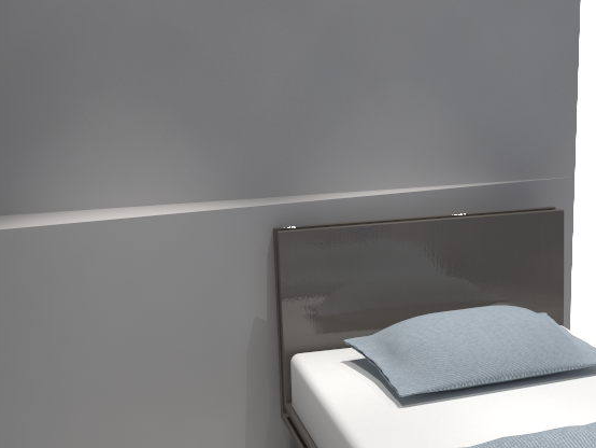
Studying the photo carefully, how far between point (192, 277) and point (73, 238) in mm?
401

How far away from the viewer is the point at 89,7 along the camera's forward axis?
10.0 feet

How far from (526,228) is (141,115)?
1372 mm

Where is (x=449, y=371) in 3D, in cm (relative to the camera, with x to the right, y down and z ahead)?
(43, 42, 272)

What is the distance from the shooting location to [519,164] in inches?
138

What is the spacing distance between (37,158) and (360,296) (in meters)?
1.15

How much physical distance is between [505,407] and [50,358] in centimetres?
140

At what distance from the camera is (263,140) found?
10.7 ft

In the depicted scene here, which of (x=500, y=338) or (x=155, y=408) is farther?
(x=155, y=408)

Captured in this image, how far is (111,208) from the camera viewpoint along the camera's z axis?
318 cm

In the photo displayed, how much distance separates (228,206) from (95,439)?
87cm

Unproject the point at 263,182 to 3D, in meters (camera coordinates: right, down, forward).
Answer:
(-0.12, -0.14, 3.29)

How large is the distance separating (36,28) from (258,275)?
106cm

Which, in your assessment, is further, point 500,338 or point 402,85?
point 402,85

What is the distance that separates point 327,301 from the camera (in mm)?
3176

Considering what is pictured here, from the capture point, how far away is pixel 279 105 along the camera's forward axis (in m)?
3.25

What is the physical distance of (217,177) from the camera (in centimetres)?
325

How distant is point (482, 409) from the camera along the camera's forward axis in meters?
2.62

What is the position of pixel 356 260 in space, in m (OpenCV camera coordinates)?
(0.20, 0.12, 3.18)

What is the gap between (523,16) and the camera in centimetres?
339

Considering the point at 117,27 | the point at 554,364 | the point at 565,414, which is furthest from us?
the point at 117,27

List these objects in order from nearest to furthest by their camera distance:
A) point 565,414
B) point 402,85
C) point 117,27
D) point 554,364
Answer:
point 565,414 < point 554,364 < point 117,27 < point 402,85
